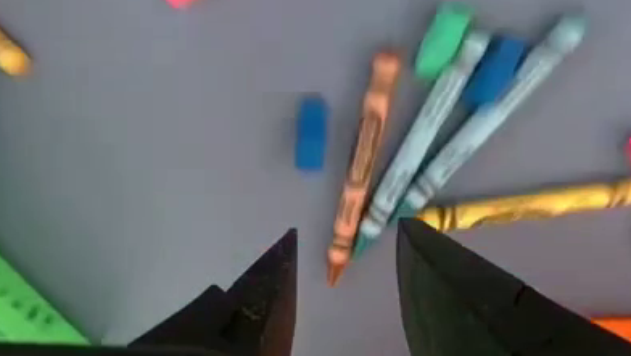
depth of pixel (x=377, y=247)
Looks like 8.0 inches.
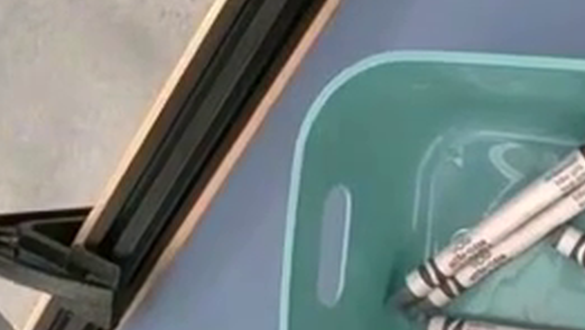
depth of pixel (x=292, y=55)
Looks like 10.2 inches.
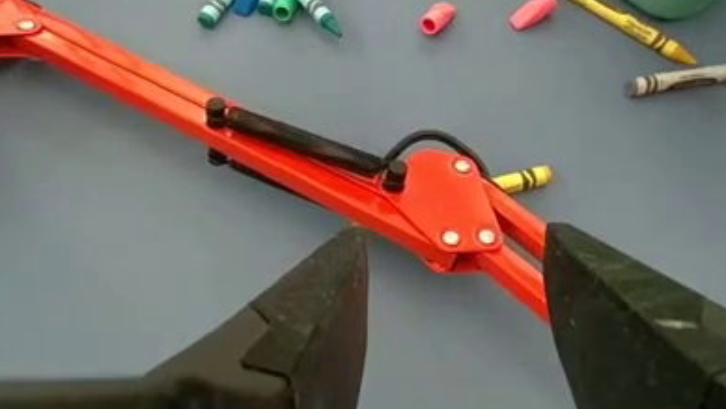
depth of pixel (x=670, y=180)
Looks like 10.9 inches.
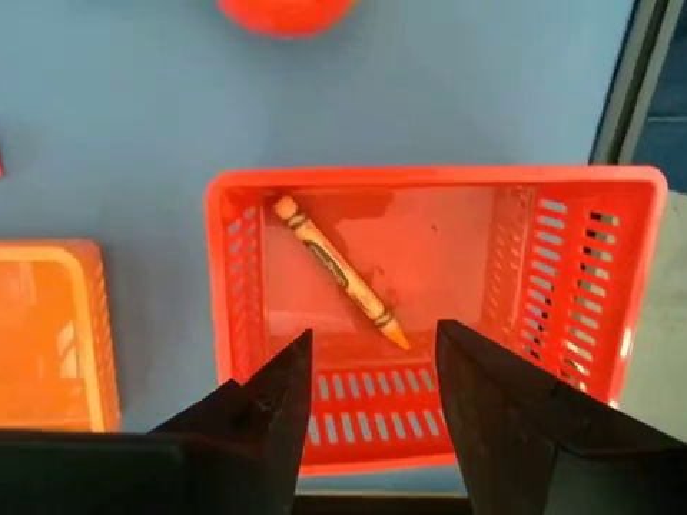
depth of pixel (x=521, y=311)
Looks like 8.6 inches.
